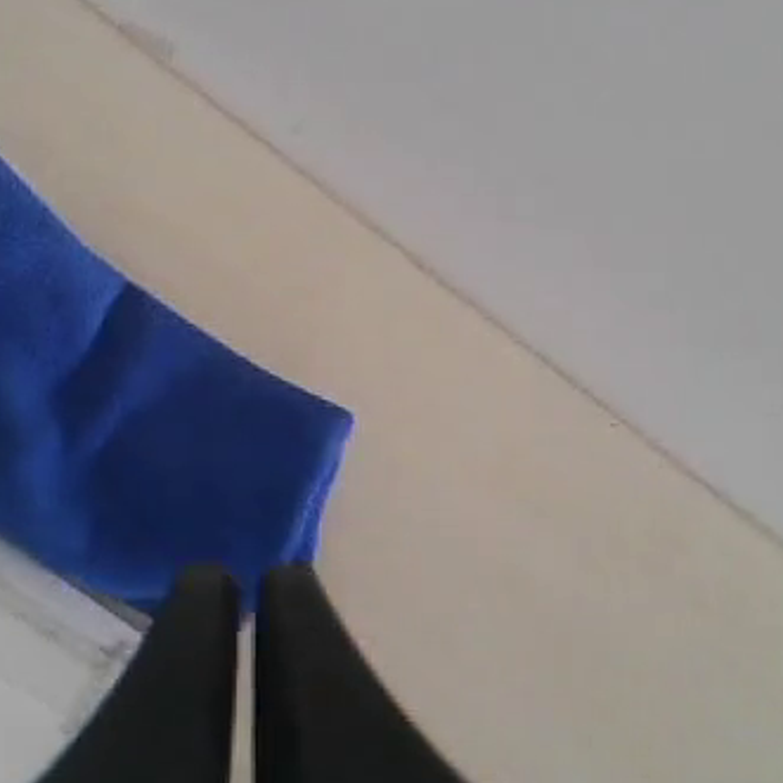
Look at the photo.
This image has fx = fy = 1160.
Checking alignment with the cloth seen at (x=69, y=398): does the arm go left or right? left
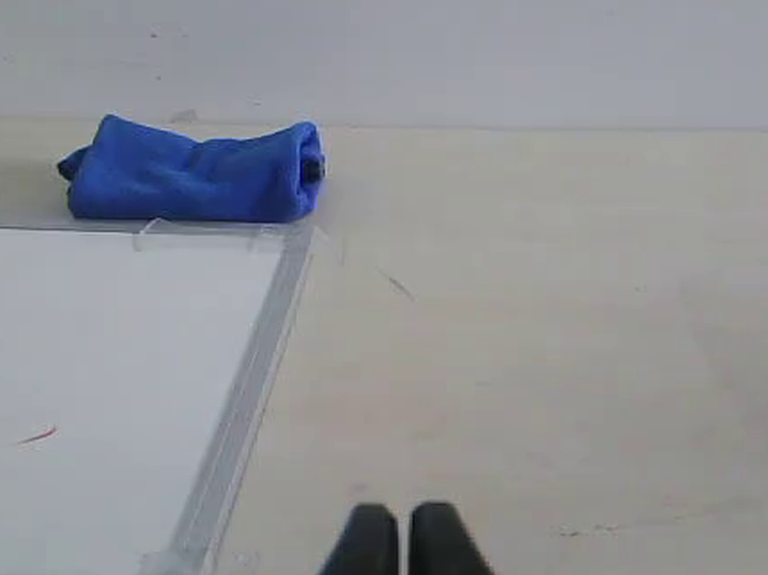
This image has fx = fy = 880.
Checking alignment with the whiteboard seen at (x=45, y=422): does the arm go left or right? left
